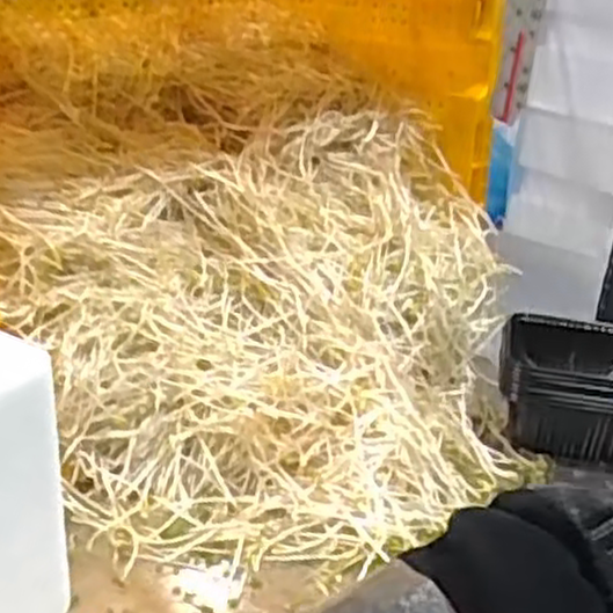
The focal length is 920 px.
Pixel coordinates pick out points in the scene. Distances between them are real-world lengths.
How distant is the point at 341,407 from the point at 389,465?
0.202 feet

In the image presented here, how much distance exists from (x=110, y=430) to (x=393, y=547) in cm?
24.3

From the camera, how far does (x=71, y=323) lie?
2.404ft

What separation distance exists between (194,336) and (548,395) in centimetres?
31.1

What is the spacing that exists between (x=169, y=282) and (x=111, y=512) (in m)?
0.199

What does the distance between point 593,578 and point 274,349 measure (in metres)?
0.509

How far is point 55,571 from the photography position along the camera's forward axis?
0.583 m

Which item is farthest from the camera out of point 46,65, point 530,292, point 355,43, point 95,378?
point 530,292

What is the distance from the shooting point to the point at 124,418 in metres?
0.736

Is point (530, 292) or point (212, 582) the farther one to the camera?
point (530, 292)

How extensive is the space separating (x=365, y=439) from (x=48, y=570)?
273 mm

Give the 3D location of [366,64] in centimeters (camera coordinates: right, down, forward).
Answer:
(6.5, -26.3, 100.8)

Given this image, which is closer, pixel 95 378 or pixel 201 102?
pixel 95 378

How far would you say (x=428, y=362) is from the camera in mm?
861

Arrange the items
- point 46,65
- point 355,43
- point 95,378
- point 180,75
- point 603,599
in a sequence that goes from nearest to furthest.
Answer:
point 603,599 < point 95,378 < point 46,65 < point 180,75 < point 355,43

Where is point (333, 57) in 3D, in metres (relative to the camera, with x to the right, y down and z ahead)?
(0.027, -0.256, 0.955)

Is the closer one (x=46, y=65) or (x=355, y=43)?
(x=46, y=65)

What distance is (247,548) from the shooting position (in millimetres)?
681

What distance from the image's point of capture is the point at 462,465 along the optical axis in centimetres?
80.5

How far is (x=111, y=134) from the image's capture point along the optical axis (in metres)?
0.812

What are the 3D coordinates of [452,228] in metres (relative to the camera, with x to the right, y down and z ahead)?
(0.149, -0.079, 0.948)

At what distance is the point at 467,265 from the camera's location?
92.1 cm

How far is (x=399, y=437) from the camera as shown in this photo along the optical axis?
2.450 ft
